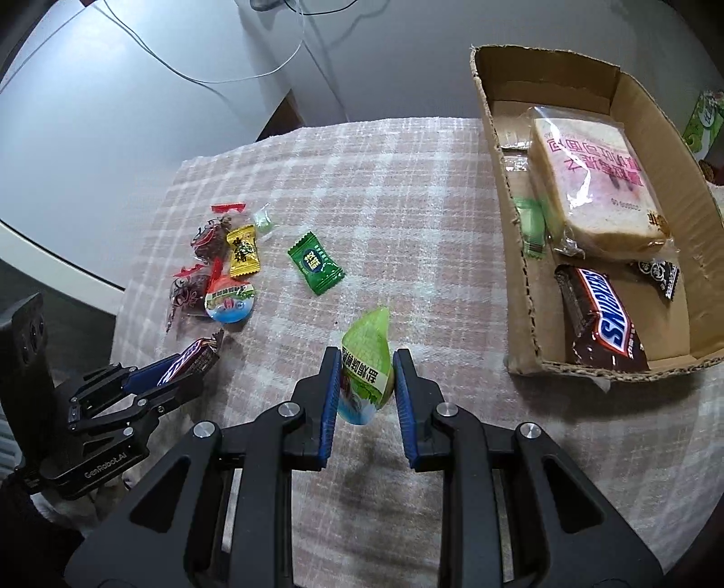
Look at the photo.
1. Has the spot at (179, 233) got more than 20 centimeters of space between it and the camera?
Yes
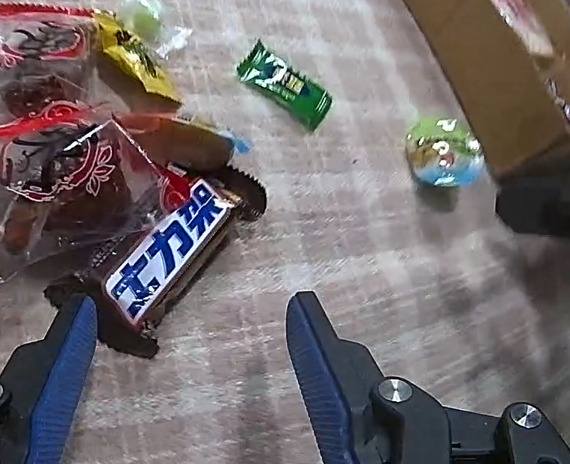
2. Has the spot at (491, 98) got more than 18 centimeters of space between it and the camera?
Yes
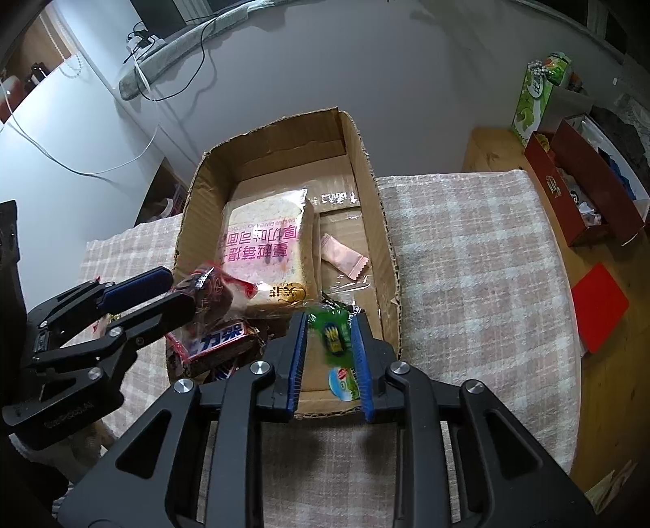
3. Has the spot at (267, 219) got more than 50 centimeters of space between it and the camera?
No
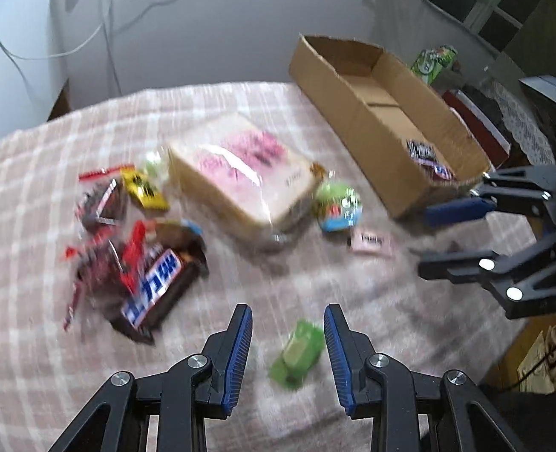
4. Has the spot at (329, 202) got more than 36 centimeters of space between it and the camera?
No
